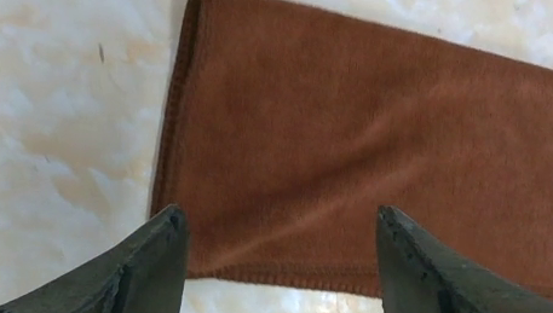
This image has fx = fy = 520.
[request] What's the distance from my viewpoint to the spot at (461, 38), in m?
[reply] 0.315 m or so.
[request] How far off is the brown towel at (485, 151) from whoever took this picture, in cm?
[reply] That's 30.9 cm.
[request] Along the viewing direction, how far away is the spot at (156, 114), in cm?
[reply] 25.3 cm.
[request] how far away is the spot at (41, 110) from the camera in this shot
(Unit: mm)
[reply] I'd say 237 mm.
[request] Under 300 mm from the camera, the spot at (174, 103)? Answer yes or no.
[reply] yes
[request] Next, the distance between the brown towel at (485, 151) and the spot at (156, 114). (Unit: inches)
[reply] Straight line: 7.5 in.
